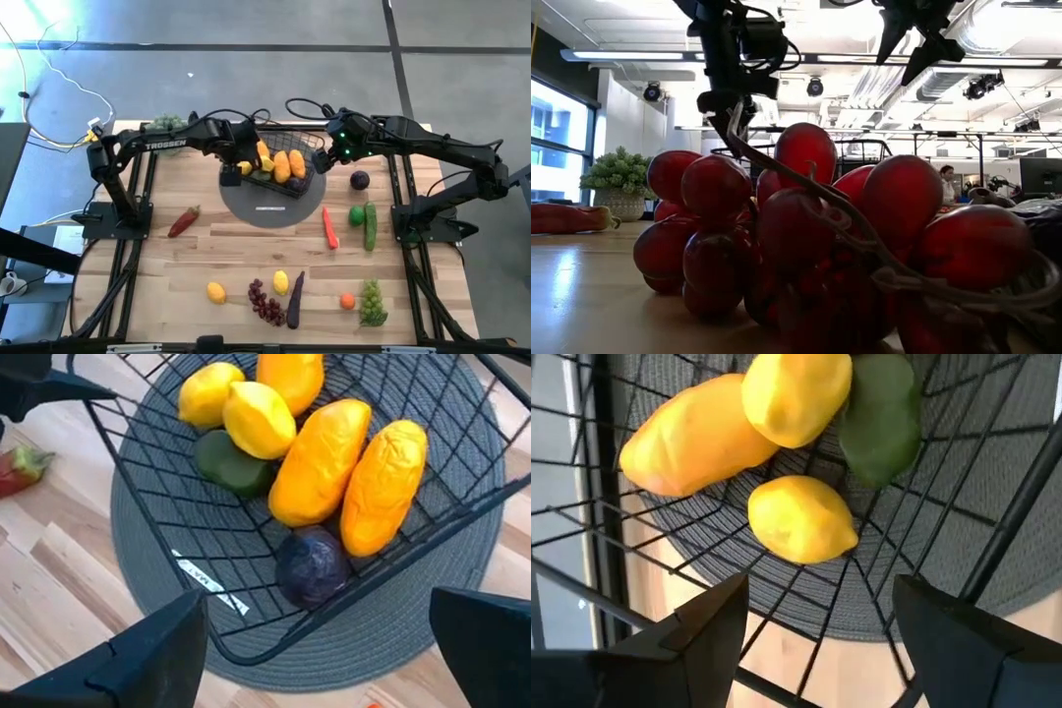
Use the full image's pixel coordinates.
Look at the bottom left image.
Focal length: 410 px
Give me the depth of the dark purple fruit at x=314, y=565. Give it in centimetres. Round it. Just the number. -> 31
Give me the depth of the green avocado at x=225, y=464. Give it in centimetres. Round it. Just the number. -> 35
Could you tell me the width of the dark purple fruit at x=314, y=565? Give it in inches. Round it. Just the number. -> 2
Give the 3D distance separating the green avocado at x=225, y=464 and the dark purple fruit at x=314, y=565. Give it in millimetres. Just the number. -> 120
